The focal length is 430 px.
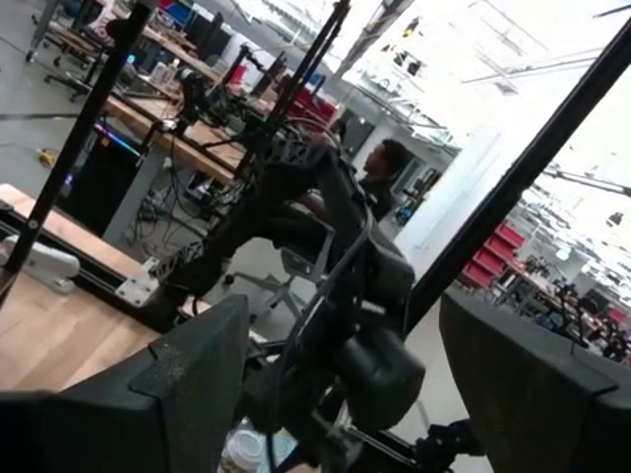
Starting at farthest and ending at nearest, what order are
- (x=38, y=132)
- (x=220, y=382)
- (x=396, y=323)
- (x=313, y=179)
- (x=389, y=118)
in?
(x=389, y=118) → (x=38, y=132) → (x=313, y=179) → (x=396, y=323) → (x=220, y=382)

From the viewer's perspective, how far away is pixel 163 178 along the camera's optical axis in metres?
2.405

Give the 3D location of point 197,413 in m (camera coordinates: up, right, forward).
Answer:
(-0.028, -0.019, 0.067)

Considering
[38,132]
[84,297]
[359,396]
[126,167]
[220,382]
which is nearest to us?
[220,382]

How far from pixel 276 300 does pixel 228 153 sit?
1.254 metres

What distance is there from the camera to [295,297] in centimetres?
344.7

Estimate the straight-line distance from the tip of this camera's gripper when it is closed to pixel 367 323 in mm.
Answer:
300

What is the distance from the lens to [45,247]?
691 millimetres

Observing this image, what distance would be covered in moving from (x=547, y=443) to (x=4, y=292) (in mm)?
577

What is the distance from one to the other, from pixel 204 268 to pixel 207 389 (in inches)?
26.09

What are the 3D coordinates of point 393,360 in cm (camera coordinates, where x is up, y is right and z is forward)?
(-10.8, 6.8, 37.0)

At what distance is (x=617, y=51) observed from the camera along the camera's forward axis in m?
0.622

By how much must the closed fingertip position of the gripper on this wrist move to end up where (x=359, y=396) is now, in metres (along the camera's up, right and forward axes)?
(-0.117, 0.029, 0.254)

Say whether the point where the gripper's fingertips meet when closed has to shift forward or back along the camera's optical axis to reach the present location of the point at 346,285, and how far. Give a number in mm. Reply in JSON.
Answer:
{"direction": "forward", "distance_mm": 299}

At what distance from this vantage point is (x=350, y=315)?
401 millimetres

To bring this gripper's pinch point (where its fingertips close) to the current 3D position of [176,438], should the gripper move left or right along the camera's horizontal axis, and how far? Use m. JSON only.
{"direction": "left", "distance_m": 0.028}

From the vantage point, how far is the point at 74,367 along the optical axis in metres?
0.575

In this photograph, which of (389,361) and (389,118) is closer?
(389,361)

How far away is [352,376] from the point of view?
373mm

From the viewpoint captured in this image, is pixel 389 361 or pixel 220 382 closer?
pixel 220 382

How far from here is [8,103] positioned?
3.350 meters

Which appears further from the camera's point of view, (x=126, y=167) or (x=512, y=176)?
(x=126, y=167)

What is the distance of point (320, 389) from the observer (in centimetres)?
41.9

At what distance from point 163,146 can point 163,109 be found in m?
0.360

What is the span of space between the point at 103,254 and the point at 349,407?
653 mm

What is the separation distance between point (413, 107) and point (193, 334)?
5257 millimetres

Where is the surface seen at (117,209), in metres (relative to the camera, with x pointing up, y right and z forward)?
(0.149, -1.094, 2.328)
